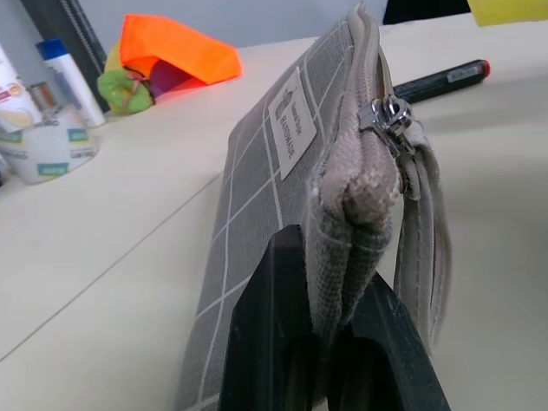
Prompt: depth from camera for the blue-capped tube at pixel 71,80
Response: 50.3 cm

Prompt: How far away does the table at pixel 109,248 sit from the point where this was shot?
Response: 24.0 cm

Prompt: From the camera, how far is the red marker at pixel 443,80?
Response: 28.7 cm

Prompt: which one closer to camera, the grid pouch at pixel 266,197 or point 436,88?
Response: The grid pouch at pixel 266,197

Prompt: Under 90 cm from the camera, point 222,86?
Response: Yes

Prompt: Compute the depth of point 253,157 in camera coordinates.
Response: 18.0 cm

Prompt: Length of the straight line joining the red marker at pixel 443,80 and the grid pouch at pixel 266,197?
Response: 22.6 cm

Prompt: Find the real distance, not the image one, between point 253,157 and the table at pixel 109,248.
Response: 13.3 cm

